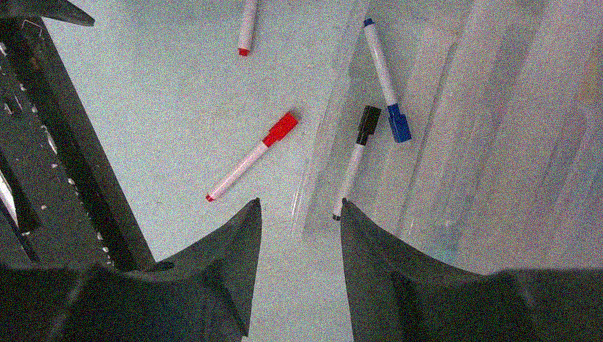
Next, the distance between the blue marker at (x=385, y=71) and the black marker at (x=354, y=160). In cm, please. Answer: 8.1
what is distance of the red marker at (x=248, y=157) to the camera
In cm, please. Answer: 26.6
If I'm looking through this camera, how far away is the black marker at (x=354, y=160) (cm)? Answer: 27.3
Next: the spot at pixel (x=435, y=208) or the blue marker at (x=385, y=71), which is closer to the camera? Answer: spot at pixel (x=435, y=208)
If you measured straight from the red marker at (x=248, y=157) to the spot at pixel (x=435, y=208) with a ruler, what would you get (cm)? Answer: 15.3
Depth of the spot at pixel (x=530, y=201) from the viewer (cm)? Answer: 14.6
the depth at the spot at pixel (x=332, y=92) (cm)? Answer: 27.0
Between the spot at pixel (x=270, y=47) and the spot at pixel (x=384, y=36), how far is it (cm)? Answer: 9.9
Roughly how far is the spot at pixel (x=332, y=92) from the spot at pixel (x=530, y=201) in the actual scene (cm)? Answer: 17.1
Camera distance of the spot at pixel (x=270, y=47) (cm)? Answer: 25.6
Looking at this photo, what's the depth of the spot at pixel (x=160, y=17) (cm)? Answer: 24.2
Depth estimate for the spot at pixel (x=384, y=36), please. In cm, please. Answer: 26.4
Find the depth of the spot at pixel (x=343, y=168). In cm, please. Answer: 28.6
